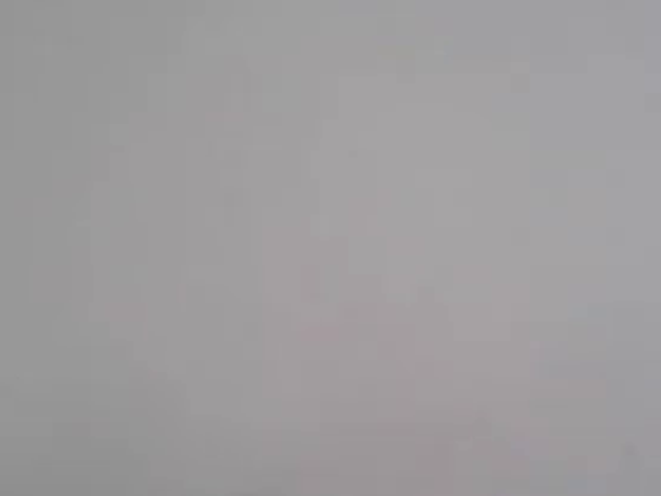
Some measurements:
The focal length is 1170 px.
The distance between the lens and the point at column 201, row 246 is 715 mm.
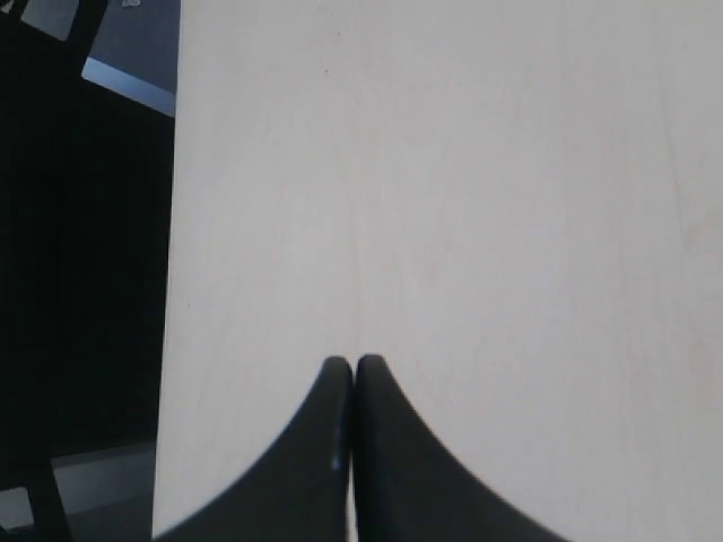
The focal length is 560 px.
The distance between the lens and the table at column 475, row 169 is 284 mm.
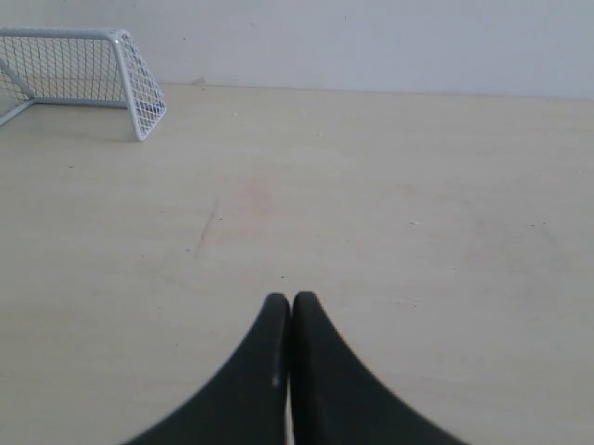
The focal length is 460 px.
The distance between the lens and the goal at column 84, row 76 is 693 mm.
